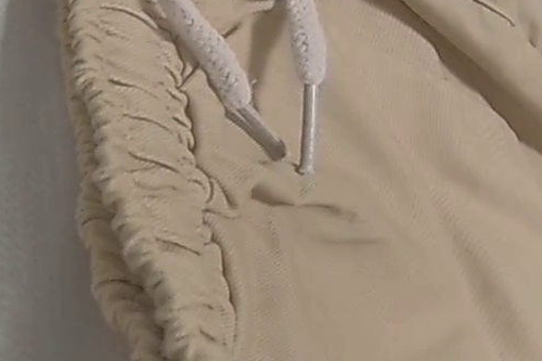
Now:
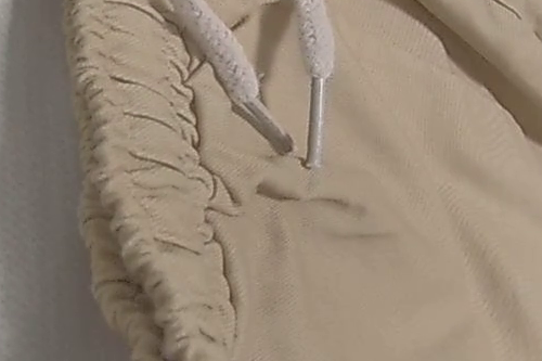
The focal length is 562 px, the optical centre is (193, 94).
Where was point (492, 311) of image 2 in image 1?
[486, 316]
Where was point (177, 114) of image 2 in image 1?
[173, 117]
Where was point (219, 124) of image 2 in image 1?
[213, 128]
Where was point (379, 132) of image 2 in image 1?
[372, 140]
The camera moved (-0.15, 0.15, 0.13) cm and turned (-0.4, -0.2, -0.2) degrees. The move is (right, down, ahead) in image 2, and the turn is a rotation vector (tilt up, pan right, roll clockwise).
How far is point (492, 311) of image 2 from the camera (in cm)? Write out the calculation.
Match in image 1: (486, 316)
Lens distortion: too large to triangulate
Estimated depth ≈ 17.3 cm
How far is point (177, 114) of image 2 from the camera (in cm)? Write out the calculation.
Match in image 1: (173, 117)
Lens distortion: small
Without the rotation = (173, 117) rotated by (0.4, 0.2, 0.2) degrees = (175, 113)
Parallax in x = 175 - 177 = -2 px, too small to triangulate
Estimated depth ≈ 10.8 cm
